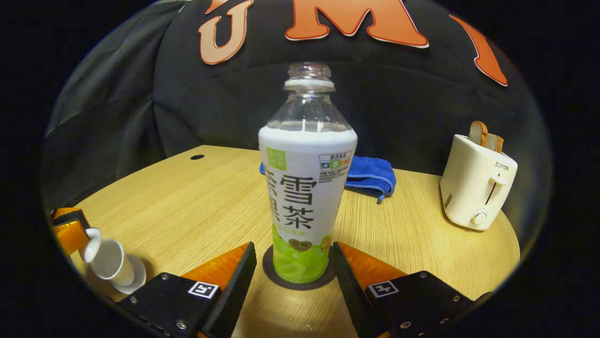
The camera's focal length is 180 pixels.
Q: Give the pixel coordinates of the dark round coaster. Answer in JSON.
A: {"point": [268, 267]}
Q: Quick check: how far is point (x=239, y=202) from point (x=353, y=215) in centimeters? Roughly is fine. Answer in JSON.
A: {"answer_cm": 20}
